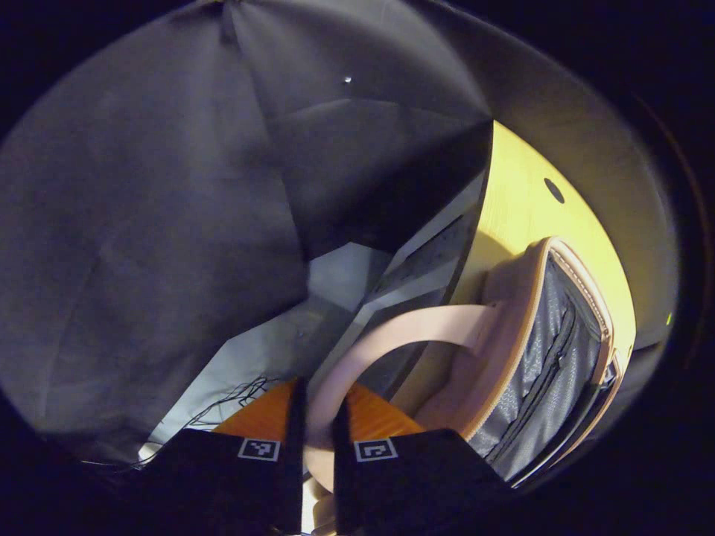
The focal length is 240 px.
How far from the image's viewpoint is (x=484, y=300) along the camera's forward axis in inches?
7.96

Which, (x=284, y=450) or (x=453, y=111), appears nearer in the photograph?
(x=284, y=450)

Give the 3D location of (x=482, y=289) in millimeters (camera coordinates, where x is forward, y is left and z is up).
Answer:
(215, -124, -23)

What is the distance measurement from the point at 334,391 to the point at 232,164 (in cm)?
31.3

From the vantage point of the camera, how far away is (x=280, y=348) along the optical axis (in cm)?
76.5

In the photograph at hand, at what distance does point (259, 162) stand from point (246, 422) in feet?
1.119

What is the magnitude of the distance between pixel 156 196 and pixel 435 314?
0.307m

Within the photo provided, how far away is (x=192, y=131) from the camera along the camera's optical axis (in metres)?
0.185

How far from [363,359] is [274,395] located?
5.4cm

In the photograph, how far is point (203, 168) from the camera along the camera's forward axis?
0.230 meters

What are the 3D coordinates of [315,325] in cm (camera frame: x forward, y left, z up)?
(81.9, 14.5, -23.1)

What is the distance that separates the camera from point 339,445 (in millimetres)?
69

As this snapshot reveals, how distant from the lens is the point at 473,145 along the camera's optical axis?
0.418m

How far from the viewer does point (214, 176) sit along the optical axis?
0.816 feet

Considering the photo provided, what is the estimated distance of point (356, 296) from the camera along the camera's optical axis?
889mm

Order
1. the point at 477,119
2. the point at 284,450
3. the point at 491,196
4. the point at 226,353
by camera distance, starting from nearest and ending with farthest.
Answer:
the point at 284,450
the point at 491,196
the point at 477,119
the point at 226,353

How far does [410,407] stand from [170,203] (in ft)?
1.158

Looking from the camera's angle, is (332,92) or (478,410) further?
(332,92)

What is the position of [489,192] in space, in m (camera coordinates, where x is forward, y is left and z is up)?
(0.261, -0.173, 0.109)

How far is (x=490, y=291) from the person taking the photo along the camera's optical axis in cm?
19.3

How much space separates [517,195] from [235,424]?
1.297 ft

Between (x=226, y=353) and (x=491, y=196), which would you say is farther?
(x=226, y=353)

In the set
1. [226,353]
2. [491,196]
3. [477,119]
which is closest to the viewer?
[491,196]
